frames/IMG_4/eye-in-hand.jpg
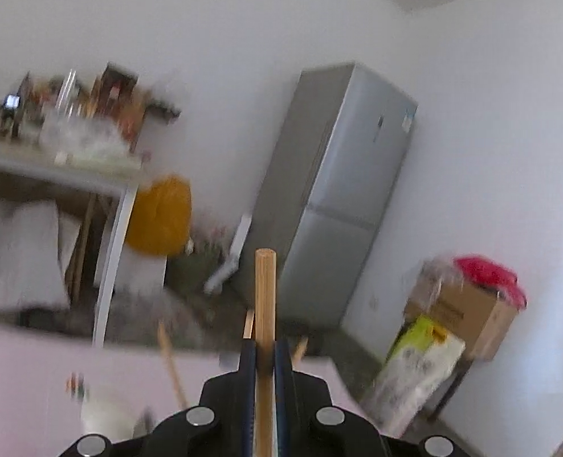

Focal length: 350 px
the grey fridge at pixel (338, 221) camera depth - 2.0 m
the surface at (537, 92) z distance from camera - 1.5 m
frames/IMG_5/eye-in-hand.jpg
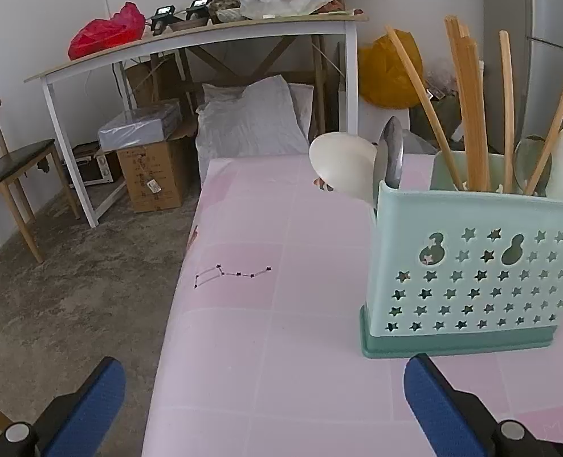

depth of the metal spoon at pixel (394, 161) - 0.2 m
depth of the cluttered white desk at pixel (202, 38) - 0.9 m
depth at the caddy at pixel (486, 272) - 0.2 m
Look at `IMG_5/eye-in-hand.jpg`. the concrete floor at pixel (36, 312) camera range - 1.0 m
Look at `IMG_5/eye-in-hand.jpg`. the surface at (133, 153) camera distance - 1.3 m
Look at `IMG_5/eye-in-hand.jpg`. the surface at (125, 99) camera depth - 1.6 m
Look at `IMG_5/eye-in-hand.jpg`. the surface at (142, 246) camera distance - 1.2 m
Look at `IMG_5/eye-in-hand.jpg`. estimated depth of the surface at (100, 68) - 1.9 m
